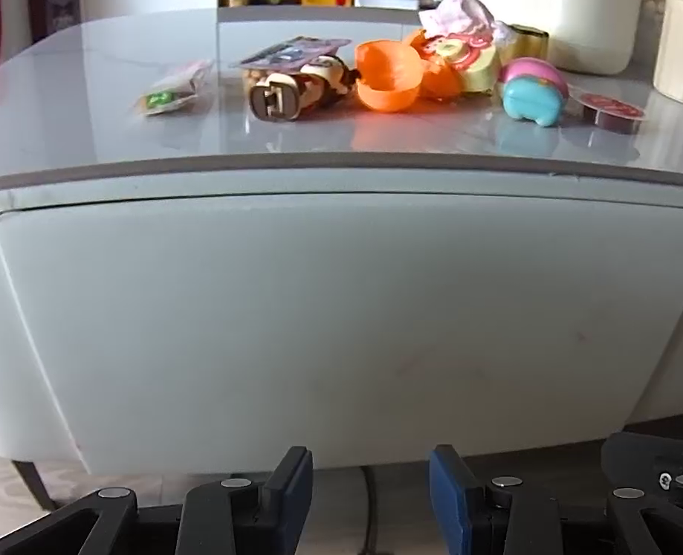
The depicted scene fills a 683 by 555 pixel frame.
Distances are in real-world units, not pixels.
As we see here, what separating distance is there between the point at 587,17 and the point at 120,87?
0.412 m

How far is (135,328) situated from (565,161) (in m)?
0.259

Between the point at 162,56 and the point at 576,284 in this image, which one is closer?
the point at 576,284

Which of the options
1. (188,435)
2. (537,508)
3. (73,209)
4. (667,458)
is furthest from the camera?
(188,435)

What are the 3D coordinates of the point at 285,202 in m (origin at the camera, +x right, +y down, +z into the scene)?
(-0.028, -0.037, 0.273)

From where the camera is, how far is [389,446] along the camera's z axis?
15.53 inches

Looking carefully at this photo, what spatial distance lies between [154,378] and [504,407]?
0.244 m

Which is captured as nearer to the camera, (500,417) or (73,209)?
(73,209)

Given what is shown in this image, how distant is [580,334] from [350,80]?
0.223m

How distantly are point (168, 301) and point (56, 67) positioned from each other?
312 millimetres

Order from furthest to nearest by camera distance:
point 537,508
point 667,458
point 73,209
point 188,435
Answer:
point 188,435 → point 73,209 → point 667,458 → point 537,508

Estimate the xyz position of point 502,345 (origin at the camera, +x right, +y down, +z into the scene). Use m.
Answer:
(0.104, 0.043, 0.346)

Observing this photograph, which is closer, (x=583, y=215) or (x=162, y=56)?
(x=583, y=215)

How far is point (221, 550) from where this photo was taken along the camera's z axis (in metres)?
0.073

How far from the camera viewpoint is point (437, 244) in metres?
0.296

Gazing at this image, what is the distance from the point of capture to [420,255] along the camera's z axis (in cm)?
29.9

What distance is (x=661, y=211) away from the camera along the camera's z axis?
0.300m

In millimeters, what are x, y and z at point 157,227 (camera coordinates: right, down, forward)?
(-93, -26, 271)

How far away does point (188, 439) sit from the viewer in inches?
14.33

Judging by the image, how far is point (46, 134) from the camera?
294mm

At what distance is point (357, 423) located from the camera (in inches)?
14.69

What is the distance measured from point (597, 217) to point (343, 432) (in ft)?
0.725

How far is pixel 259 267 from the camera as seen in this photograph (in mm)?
292
